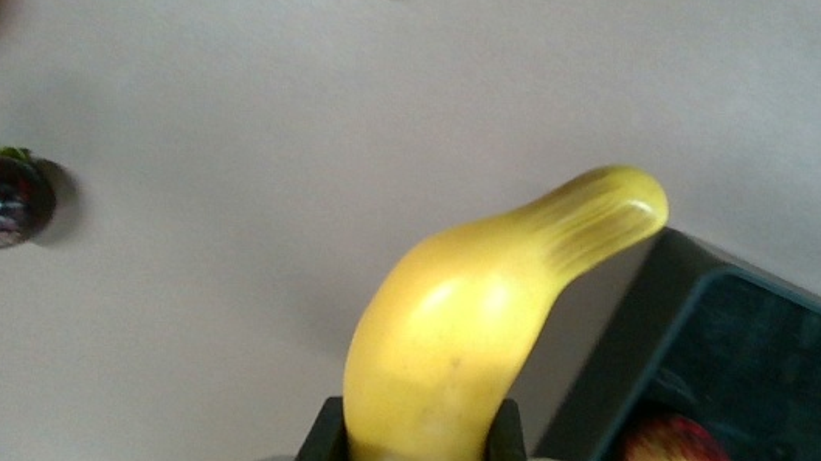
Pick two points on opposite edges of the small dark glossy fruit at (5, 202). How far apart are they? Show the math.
Physical span ≈ 6.1 cm
Opposite edges: (5, 149), (5, 246)
Span in pixels = 246 - 149 = 97 px
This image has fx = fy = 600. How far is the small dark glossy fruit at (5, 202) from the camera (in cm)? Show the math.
Depth = focal length * physical span / span in pixels = 600 * 6.1 / 97 = 37.7 cm
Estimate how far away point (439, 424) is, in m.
0.134
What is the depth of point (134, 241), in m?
0.408
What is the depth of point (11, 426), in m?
0.458
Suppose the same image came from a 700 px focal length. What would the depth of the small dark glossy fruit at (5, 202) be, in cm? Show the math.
Depth = focal length * physical span / span in pixels = 700 * 6.1 / 97 = 44.0 cm
